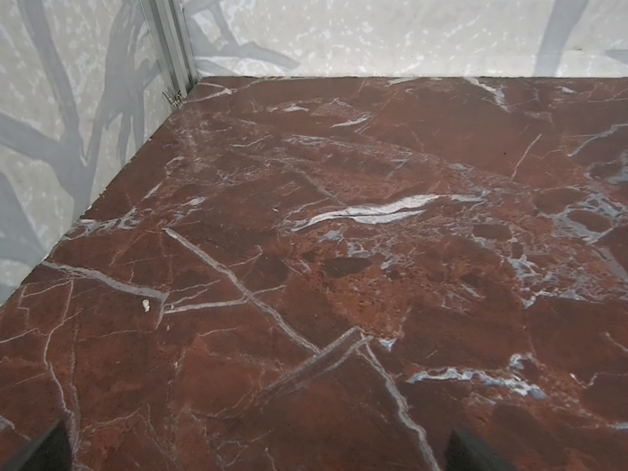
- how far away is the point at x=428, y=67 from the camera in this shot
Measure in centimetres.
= 43.1
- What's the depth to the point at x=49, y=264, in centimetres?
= 24.9
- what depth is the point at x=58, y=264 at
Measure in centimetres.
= 24.9
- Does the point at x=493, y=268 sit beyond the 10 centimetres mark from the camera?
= Yes.
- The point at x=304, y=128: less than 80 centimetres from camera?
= Yes.
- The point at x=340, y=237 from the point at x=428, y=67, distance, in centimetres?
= 26.2
